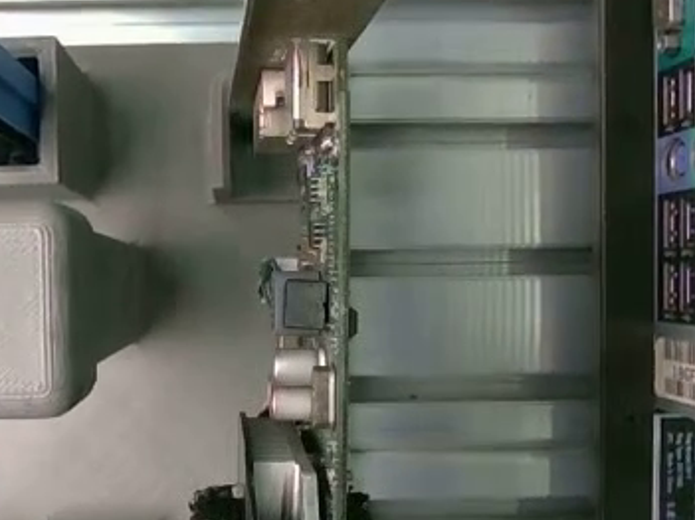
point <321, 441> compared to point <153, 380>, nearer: Point <321, 441>.
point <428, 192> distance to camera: 10 in.
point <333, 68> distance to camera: 5 in.
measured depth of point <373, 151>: 10 in.
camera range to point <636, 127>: 10 in.
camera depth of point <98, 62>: 9 in.
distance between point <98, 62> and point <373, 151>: 4 in.
